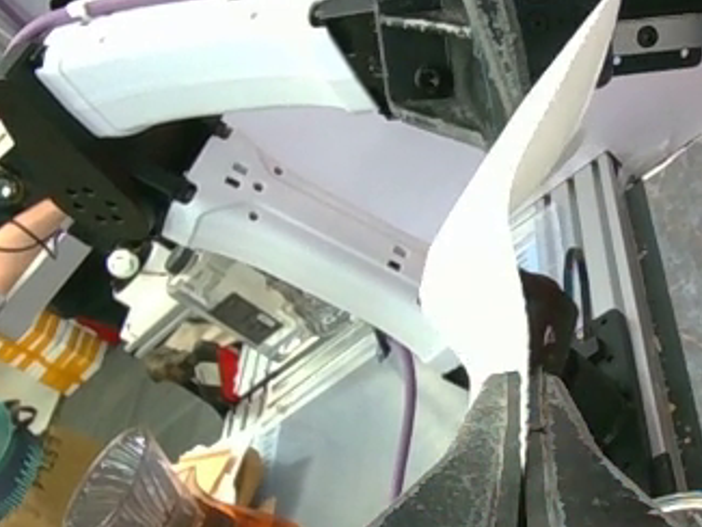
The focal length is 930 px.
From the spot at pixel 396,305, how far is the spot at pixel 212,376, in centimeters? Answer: 64.6 centimeters.
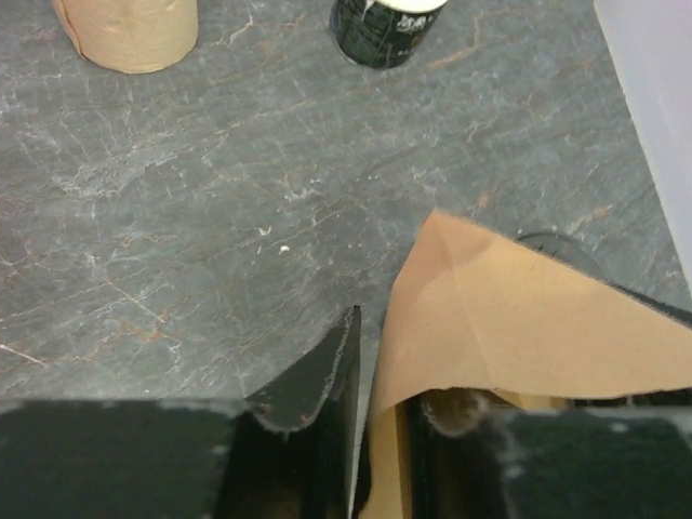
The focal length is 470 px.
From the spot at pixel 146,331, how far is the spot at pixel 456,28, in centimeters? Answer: 48.2 centimeters.
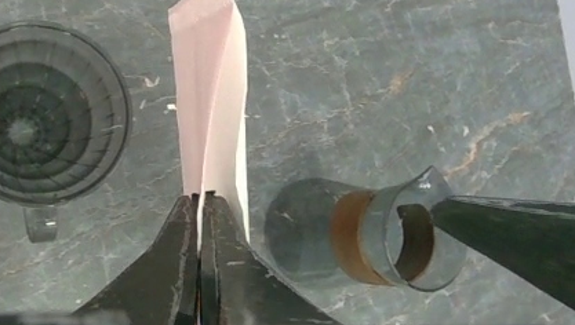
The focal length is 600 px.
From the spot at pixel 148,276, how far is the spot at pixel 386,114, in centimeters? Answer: 49.0 centimeters.
